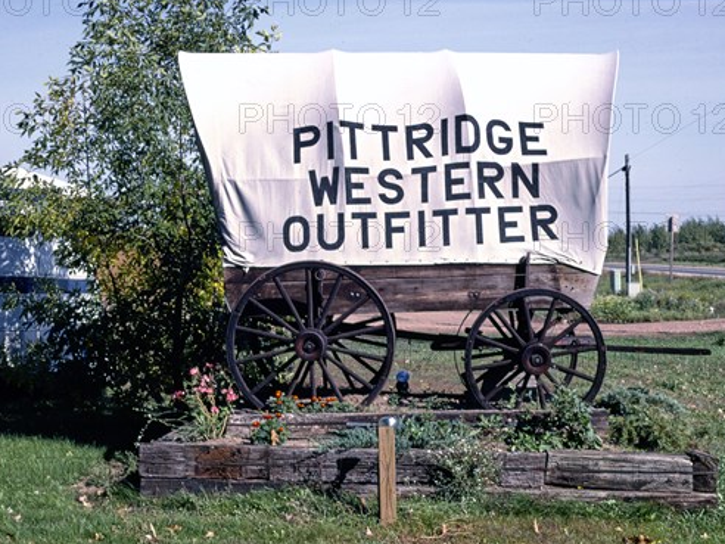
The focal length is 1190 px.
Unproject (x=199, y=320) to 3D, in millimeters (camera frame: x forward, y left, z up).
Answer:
(11311, 1548, -463)

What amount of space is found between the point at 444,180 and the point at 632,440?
2611 mm

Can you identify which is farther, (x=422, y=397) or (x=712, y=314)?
(x=712, y=314)

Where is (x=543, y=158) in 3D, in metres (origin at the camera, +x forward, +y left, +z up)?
(10.00, -1.53, 0.96)

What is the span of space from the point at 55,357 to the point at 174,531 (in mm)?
4241

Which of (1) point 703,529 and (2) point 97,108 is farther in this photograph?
(2) point 97,108

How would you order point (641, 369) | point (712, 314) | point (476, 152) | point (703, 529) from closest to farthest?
1. point (703, 529)
2. point (476, 152)
3. point (641, 369)
4. point (712, 314)

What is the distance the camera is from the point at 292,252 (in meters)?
9.90

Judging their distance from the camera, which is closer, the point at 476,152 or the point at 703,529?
the point at 703,529

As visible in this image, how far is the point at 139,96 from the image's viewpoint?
11091 mm

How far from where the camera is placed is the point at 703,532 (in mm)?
7676

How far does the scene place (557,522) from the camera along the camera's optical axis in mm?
7856

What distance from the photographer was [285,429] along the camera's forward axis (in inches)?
355

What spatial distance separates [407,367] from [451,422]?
7.14 metres

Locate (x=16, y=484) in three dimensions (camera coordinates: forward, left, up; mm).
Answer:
(9151, 2651, -1628)

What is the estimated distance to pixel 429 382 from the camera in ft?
47.3

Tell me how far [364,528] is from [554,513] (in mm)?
1322

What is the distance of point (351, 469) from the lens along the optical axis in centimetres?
838

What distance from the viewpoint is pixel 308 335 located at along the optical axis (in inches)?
385

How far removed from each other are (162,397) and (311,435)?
3.11 m

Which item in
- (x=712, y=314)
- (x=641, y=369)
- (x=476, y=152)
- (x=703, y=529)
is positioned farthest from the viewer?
(x=712, y=314)

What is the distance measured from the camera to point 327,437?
29.9 ft

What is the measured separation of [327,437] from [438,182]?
7.69ft
